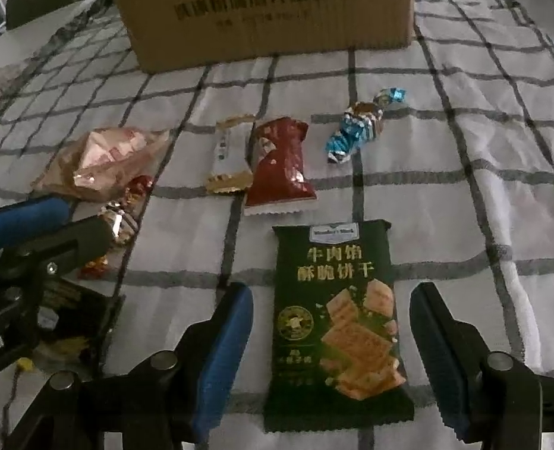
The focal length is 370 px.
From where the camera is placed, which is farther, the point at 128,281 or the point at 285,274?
the point at 128,281

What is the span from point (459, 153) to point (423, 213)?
0.150 feet

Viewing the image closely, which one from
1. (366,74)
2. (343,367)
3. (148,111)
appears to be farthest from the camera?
(148,111)

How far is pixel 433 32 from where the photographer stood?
0.850 ft

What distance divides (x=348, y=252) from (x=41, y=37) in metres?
0.732

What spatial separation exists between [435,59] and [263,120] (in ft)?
0.453

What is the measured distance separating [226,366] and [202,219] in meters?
0.107

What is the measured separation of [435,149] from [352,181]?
0.050 metres

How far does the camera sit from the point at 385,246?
14.5 cm

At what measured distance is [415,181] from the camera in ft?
0.562

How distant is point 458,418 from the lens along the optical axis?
0.211 feet

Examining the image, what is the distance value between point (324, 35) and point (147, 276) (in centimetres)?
20.7

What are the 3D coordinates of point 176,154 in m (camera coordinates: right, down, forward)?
(-0.063, -0.042, 0.219)

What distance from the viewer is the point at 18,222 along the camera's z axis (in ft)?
0.467

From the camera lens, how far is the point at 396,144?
0.189 metres

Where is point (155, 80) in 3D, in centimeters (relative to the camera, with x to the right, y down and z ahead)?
(-10.8, -12.1, 28.7)

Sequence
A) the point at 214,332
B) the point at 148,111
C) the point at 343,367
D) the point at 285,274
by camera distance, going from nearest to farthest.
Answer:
the point at 214,332, the point at 343,367, the point at 285,274, the point at 148,111

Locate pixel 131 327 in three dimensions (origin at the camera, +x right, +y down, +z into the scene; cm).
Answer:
(-6.8, 4.8, 15.5)

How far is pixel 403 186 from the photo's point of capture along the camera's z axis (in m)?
0.171

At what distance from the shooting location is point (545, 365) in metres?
0.105

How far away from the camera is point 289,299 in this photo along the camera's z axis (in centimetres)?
13.9

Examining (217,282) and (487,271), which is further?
(217,282)

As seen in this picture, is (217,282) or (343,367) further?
(217,282)
